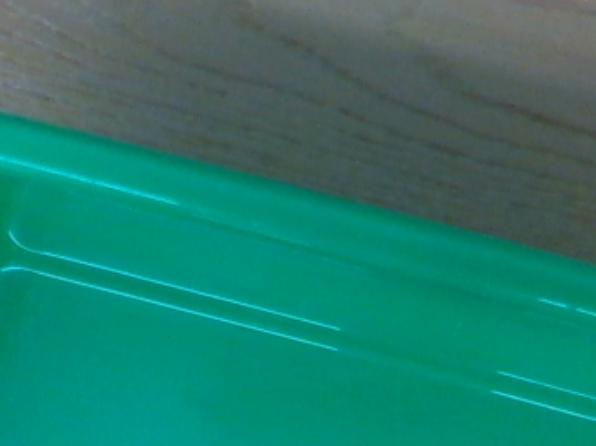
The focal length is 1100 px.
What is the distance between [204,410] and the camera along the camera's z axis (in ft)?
1.153

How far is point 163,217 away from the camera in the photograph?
0.242 metres

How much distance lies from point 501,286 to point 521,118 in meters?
0.145

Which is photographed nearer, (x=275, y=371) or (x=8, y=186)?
(x=8, y=186)

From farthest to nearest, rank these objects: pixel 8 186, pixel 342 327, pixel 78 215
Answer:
pixel 342 327
pixel 78 215
pixel 8 186

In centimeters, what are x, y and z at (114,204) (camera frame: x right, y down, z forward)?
(-4.0, -0.4, 23.9)

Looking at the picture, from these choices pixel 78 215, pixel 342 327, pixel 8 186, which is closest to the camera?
pixel 8 186

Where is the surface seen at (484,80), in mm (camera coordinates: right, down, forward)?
(60, -46, 362)

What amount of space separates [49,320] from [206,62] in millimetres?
99

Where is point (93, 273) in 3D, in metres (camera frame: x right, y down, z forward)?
(-0.066, 0.016, 0.354)

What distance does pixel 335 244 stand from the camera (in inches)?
9.07

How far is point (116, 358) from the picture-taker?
1.159ft

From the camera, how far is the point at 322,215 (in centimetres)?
23.0

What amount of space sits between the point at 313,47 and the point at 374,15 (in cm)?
2.3

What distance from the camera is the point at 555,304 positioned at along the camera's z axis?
0.227 m

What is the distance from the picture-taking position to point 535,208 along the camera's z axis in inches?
14.12

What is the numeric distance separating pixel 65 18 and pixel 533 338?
0.191m

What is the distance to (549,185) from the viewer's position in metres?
0.359

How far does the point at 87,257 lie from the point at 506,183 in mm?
136

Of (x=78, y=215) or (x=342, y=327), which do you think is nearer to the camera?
(x=78, y=215)

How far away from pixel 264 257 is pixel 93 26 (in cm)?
14.2

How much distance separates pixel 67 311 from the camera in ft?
1.164

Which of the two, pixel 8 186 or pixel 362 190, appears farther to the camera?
pixel 362 190
